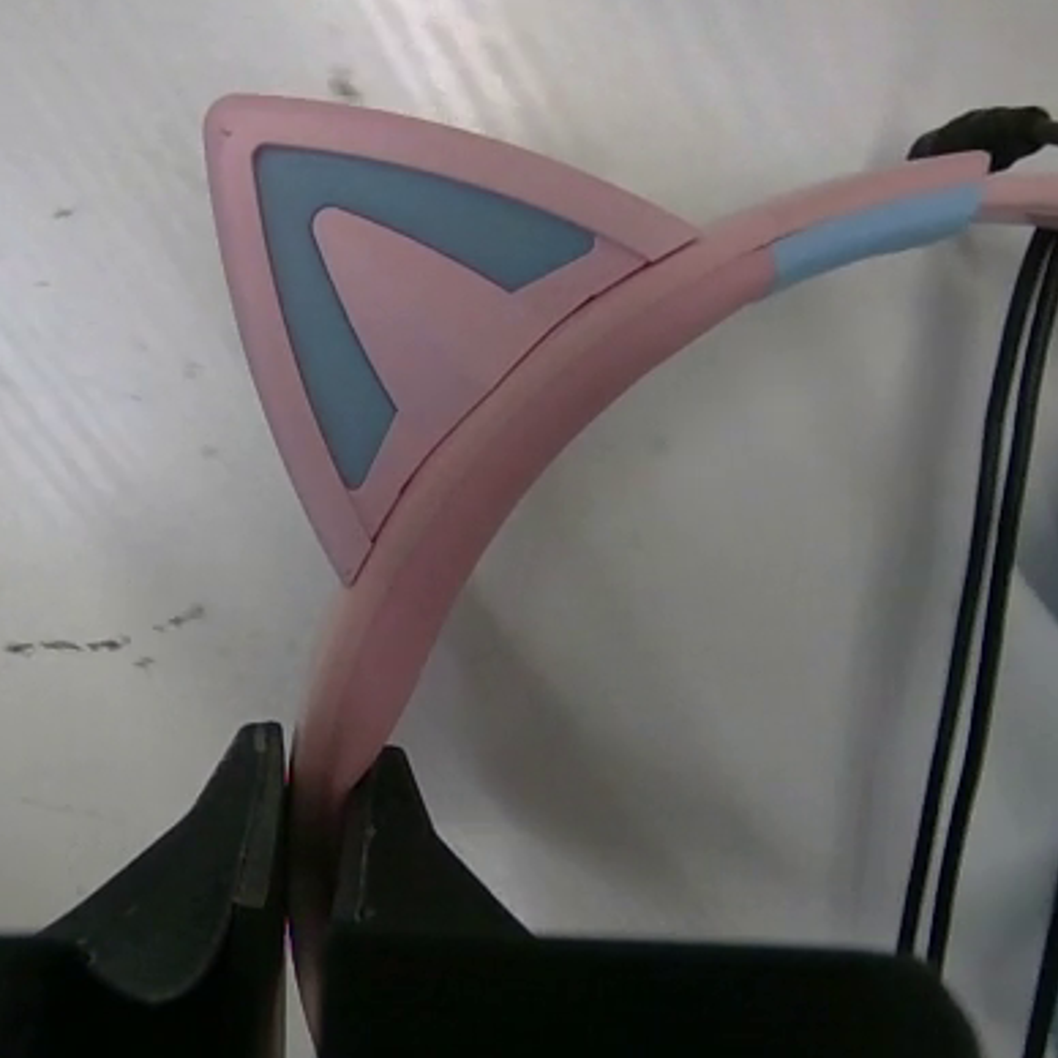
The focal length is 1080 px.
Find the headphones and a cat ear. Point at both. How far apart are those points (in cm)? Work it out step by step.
Headphones: pixel (445, 295), depth ≈ 11.7 cm
Cat ear: pixel (404, 254), depth ≈ 11.6 cm
Offset across the image ≈ 0.6 cm
Depth offset = 11.7 - 11.6 = 0.1 cm
Straight-line distance = √(offset across the image² + depth offset²) = √(0.6² + 0.1²) = 0.6 cm
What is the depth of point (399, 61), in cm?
16.2
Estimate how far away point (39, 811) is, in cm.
21.4
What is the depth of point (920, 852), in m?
0.198
